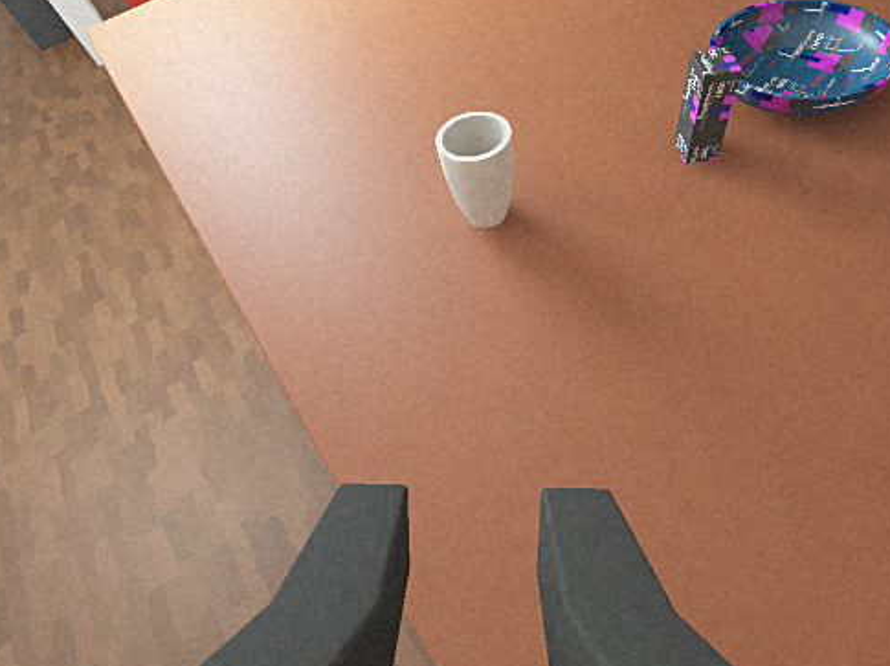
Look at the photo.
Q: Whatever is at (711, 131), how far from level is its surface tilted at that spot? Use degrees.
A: 90
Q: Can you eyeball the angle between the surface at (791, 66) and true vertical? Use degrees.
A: 90
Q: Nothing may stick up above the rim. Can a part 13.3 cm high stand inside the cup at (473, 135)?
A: No.
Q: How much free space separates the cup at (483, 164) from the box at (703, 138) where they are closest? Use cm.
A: 14.2
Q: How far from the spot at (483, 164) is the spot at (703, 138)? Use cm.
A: 18.7
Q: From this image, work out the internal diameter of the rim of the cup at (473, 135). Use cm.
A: 4.6
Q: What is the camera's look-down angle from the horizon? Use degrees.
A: 56
